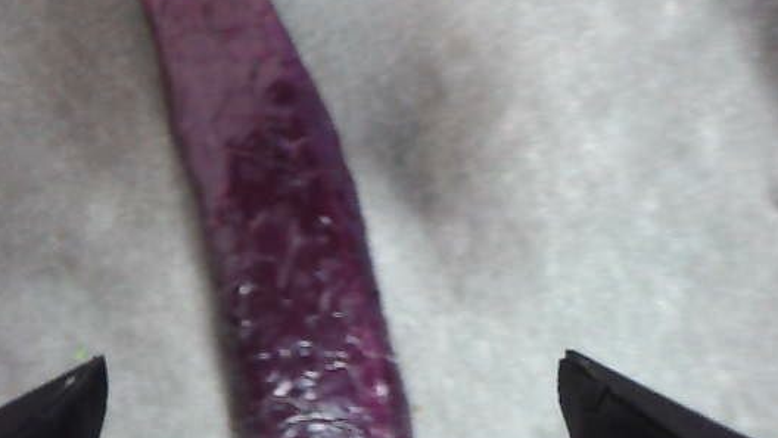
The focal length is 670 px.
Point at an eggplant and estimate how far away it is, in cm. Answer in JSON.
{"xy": [295, 316], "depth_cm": 14.2}
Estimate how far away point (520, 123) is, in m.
0.18
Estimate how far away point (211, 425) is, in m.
0.17
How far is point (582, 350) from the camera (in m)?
0.19
